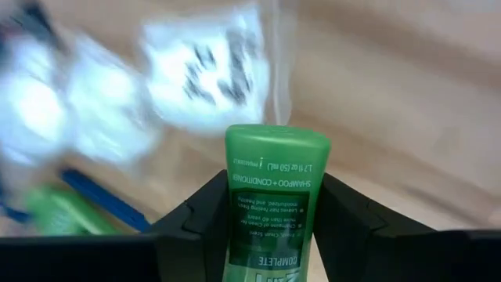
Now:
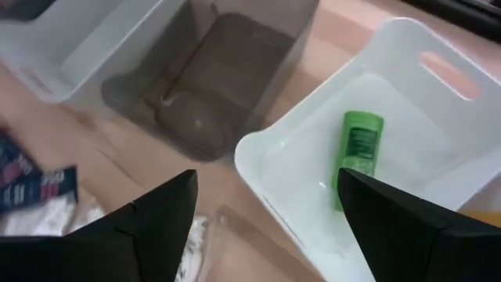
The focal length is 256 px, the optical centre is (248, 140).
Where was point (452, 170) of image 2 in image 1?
out of view
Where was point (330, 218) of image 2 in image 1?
out of view
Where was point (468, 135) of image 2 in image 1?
out of view
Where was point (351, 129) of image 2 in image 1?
out of view
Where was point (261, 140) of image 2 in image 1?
out of view
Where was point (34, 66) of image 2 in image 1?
out of view
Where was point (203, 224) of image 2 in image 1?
[263, 19]
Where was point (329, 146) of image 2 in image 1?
out of view
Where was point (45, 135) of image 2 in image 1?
out of view
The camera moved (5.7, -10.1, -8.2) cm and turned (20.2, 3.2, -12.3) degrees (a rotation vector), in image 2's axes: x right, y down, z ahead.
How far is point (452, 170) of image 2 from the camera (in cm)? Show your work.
In image 1: out of view, so can't triangulate
Depth ≈ 23.3 cm
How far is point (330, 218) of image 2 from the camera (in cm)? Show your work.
In image 1: out of view, so can't triangulate
Depth ≈ 25.2 cm
